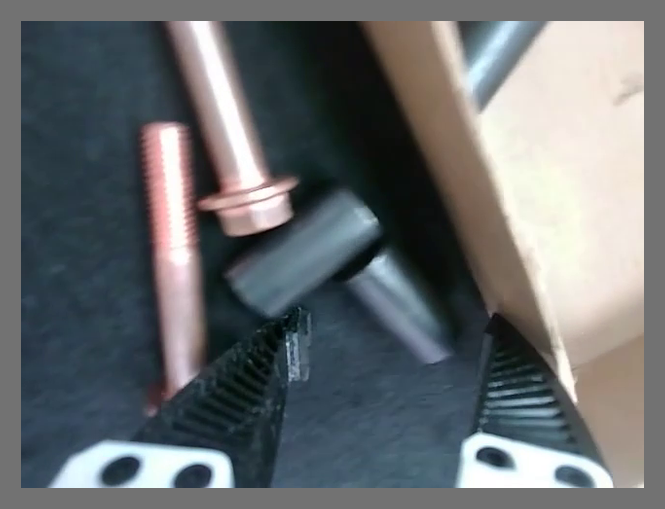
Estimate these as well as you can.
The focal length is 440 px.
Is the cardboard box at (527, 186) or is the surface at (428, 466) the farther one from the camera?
surface at (428, 466)

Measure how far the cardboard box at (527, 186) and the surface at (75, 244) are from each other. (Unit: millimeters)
119

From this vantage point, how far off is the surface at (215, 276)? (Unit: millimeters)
117

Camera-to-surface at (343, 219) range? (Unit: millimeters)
106

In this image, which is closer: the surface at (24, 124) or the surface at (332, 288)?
surface at (24, 124)

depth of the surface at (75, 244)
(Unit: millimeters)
104

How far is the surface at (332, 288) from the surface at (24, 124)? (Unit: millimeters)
81

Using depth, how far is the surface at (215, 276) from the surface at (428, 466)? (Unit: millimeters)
103

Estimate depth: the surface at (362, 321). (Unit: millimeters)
130

